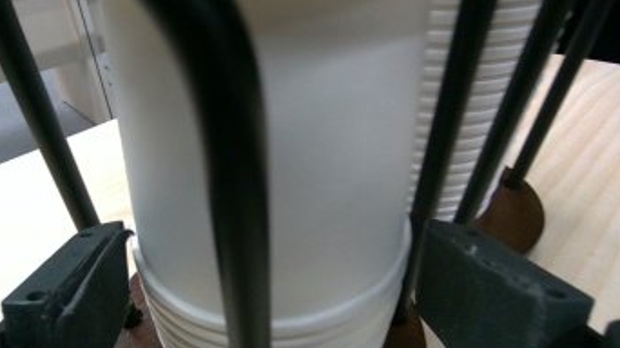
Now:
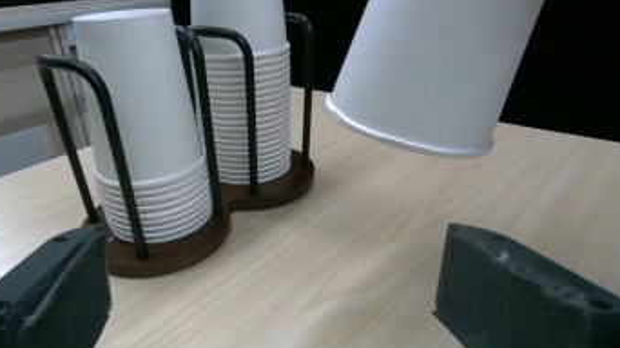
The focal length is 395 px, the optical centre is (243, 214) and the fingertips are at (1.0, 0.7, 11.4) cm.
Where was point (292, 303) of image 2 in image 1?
out of view
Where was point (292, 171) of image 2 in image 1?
[501, 200]
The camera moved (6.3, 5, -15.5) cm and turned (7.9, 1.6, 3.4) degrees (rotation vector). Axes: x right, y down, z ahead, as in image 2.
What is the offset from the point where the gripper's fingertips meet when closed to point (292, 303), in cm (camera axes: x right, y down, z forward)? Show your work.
Match in image 1: out of view, so can't triangulate
Estimated depth: about 22.0 cm
Right of the camera = (x - centre x) * depth / focal length = (292 - 243) * 22.0 / 395 = 2.7 cm
Down from the camera = (y - centre y) * depth / focal length = (303 - 214) * 22.0 / 395 = 5.0 cm
From the fingertips = (right, down, depth) - fingertips = (2.7, 5.0, 22.0) - (1.0, 0.7, 11.4) = (1.7, 4.3, 10.6) cm
Between the fingers? no
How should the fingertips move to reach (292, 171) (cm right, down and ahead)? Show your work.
Match in image 1: (501, 200)
Lens distortion: small
Without the rotation = (501, 200) rotated by (-7.9, -1.6, -3.4) degrees = (486, 240)
Shift in x = 486 - 292 = 194 px
Pixels from centre = 486 - 243 = 243 px
Depth = (focal length * move right - pixels from centre * move ahead) / shift = (395 * 6.3 - 243 * (-15.5)) / 194 = (2488.5 - (-3766.5)) / 194 = 6255 / 194 = 32.2 cm
Right of the camera = (x - centre x) * depth / focal length = (292 - 243) * 32.2 / 395 = 4.0 cm
Down from the camera = (y - centre y) * depth / focal length = (171 - 214) * 32.2 / 395 = -3.5 cm
From the fingertips = (right, down, depth) - fingertips = (4.0, -3.5, 32.2) - (1.0, 0.7, 11.4) = (3.0, -4.2, 20.8) cm
Between the fingers? no
